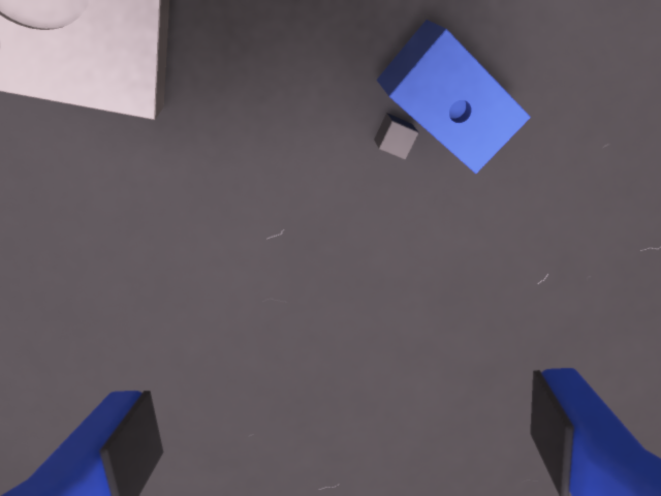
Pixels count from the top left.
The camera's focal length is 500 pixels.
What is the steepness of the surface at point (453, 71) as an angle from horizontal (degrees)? approx. 0 degrees
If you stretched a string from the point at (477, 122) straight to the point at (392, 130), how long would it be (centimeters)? approx. 4.7 centimeters
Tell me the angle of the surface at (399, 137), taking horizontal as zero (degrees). approx. 0 degrees
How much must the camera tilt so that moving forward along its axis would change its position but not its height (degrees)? approx. 59 degrees
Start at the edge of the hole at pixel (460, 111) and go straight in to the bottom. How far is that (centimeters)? approx. 0.9 centimeters
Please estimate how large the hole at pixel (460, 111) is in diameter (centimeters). approx. 1.2 centimeters
